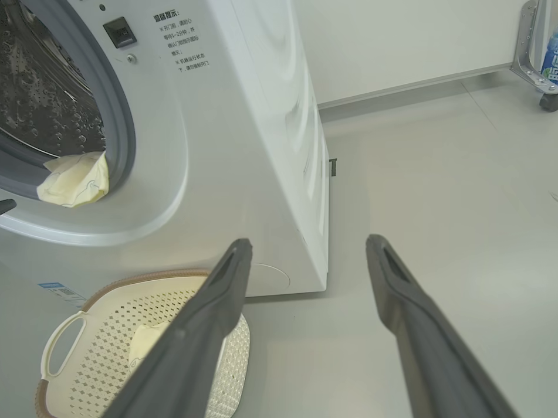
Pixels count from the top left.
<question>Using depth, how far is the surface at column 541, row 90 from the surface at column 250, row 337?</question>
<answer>Around 34.6 in.</answer>
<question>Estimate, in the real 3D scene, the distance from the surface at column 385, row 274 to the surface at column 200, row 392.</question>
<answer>approx 2.3 in</answer>
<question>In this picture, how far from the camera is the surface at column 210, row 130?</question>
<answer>Looks like 11.8 in.</answer>
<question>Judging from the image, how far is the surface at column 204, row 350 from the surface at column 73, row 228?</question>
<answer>About 20.3 in apart.</answer>
